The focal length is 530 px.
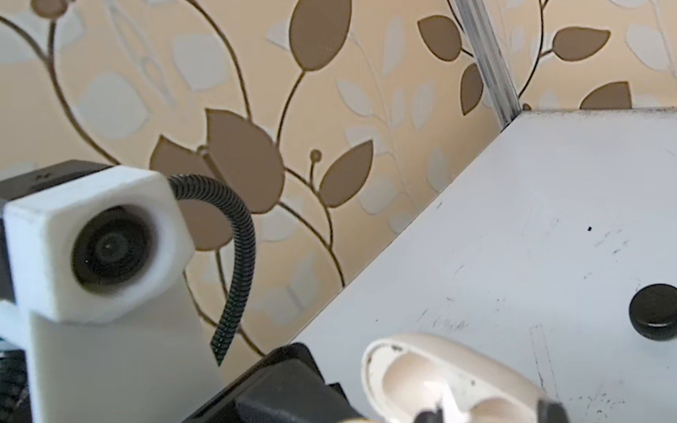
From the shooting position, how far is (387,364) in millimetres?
132

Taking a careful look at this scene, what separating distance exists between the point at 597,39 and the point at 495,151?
0.224m

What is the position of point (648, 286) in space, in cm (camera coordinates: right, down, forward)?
(26.5, 6.4, 41.7)

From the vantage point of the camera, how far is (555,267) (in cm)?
52.6

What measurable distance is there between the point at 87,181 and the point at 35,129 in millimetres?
492

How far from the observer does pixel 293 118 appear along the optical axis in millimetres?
729

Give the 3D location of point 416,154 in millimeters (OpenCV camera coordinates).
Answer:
(127, -86, 843)

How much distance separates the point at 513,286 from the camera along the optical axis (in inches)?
21.27

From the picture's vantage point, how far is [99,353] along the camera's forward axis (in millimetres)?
168

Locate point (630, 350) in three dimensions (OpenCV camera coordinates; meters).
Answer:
(0.236, 0.108, 0.403)

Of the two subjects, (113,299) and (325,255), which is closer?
(113,299)

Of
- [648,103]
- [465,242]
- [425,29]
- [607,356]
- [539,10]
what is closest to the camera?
[607,356]

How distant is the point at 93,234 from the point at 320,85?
611 millimetres

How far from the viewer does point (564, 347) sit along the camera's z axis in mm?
446

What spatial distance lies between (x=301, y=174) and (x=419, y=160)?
204mm

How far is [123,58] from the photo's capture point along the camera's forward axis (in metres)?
0.626

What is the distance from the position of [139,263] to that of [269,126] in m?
0.559

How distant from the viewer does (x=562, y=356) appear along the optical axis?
440 millimetres

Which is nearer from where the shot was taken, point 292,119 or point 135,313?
point 135,313

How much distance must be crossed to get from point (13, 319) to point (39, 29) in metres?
0.503

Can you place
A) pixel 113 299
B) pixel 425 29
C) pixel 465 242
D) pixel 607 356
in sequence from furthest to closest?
pixel 425 29, pixel 465 242, pixel 607 356, pixel 113 299

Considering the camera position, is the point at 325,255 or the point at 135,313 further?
the point at 325,255

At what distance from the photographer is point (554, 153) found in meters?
0.701
